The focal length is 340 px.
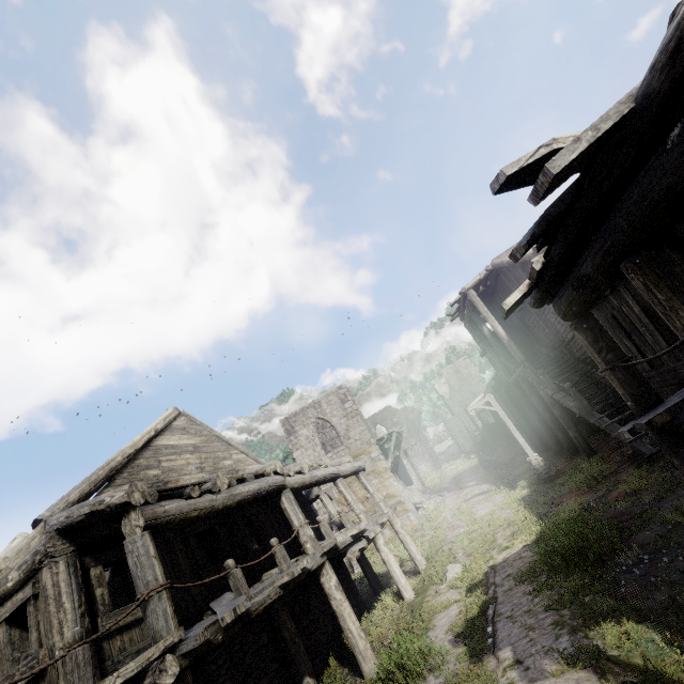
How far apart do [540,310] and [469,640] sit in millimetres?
15747

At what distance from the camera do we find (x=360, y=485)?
2464 cm

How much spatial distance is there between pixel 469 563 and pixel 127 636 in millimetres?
9062

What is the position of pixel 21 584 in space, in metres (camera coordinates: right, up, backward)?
(-6.33, -4.79, -6.76)

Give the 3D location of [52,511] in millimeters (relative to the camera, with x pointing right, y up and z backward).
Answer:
(-6135, -3595, -7258)

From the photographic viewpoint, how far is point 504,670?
5.36m

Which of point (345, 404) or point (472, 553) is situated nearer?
point (472, 553)

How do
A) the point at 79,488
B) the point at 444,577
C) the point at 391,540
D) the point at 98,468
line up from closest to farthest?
the point at 79,488 → the point at 98,468 → the point at 444,577 → the point at 391,540

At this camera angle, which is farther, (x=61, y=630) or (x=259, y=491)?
(x=259, y=491)

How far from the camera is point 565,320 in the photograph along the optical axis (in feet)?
19.8

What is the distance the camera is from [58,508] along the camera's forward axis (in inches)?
290

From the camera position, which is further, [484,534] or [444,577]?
[484,534]

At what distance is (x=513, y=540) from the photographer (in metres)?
11.0

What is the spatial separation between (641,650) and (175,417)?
39.8 ft

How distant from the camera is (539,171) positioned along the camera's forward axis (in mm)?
3361

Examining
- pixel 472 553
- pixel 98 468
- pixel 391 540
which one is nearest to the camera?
pixel 98 468

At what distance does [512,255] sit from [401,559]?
1768cm

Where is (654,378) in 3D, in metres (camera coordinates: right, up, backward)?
(7.74, -0.91, -8.47)

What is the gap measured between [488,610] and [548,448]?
18507 millimetres

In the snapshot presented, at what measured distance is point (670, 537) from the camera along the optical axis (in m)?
6.68

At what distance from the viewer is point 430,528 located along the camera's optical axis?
20.5 meters

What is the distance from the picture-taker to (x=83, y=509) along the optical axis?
20.3 feet

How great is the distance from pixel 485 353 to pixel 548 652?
830 inches
